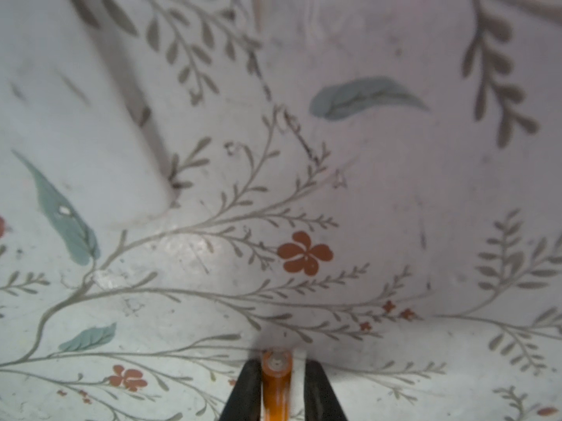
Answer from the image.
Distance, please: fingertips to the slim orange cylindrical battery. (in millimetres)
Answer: approx 8 mm
